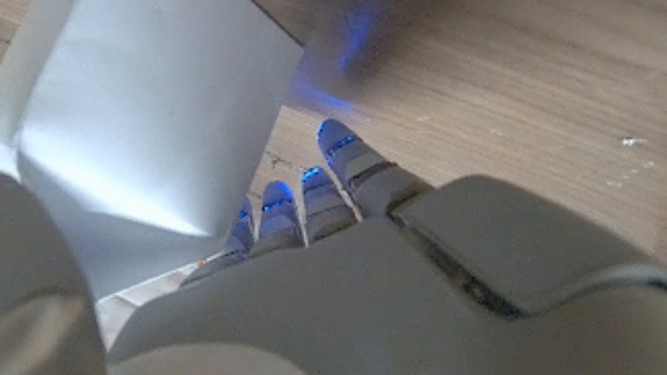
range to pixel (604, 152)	17 cm
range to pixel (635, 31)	11 cm
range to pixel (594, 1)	11 cm
